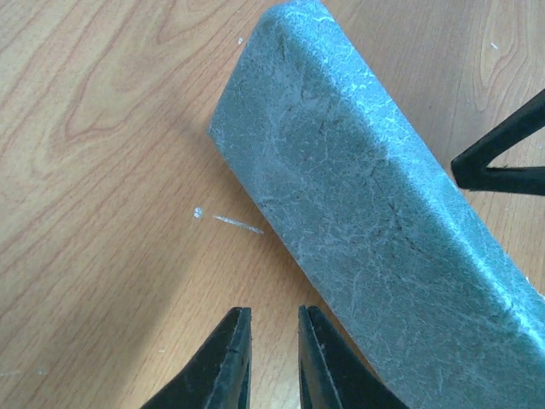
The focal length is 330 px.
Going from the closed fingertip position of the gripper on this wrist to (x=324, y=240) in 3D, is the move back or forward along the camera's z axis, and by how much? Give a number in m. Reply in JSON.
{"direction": "forward", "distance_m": 0.019}

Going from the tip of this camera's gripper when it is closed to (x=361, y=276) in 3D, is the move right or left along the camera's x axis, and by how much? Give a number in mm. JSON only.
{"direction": "right", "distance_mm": 29}

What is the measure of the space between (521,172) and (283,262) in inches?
4.97

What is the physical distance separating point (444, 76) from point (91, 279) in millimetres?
252

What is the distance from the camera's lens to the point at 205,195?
15.2cm

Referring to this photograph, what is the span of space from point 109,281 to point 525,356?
0.135m

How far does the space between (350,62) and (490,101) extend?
0.216 metres

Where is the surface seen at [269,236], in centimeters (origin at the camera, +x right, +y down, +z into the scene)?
(0.0, 1.4, 15.7)

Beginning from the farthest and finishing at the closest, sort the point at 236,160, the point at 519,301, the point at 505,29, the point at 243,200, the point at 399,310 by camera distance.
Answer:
the point at 505,29 → the point at 243,200 → the point at 236,160 → the point at 399,310 → the point at 519,301

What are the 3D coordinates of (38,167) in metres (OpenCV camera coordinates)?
(-0.092, -0.015, 0.132)

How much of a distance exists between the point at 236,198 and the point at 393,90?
132mm

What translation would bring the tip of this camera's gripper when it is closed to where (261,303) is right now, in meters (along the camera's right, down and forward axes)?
(-0.005, 0.008, 0.051)

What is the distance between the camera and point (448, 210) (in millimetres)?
83

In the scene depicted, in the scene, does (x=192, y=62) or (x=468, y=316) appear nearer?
(x=468, y=316)

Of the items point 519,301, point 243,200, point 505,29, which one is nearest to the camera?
point 519,301

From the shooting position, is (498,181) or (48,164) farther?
(498,181)

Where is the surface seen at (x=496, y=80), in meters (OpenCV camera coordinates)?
(0.176, -0.097, 0.256)

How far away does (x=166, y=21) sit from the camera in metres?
0.171

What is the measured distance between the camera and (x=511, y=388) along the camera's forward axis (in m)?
0.088

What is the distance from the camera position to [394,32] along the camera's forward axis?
231 millimetres

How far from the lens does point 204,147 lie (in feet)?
0.520

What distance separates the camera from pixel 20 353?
0.372ft

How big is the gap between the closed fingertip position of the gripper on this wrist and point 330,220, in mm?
37

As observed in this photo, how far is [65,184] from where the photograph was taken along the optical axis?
134 millimetres

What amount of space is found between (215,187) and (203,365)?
0.333 feet

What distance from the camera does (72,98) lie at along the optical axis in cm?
14.4

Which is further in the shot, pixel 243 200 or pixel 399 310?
pixel 243 200
